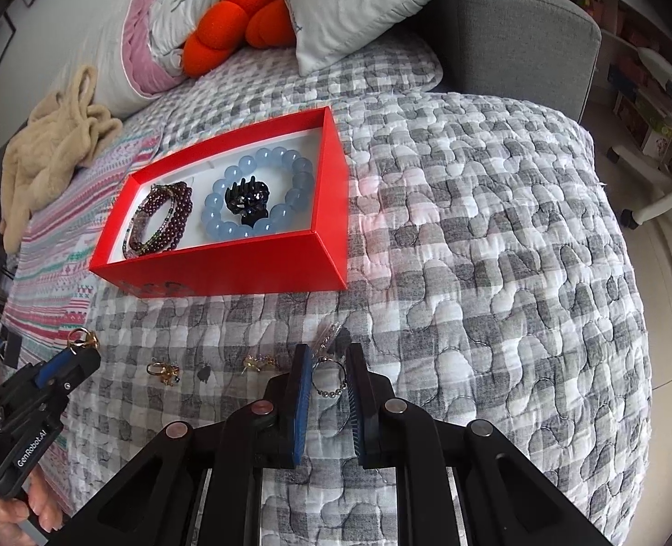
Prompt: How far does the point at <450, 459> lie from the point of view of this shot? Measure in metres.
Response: 0.057 m

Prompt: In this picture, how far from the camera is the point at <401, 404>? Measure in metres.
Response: 0.072 m

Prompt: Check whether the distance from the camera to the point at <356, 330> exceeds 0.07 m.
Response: Yes

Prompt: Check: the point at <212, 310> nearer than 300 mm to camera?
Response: Yes

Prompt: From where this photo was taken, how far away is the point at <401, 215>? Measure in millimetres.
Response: 170 mm

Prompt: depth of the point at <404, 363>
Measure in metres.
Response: 0.130 m

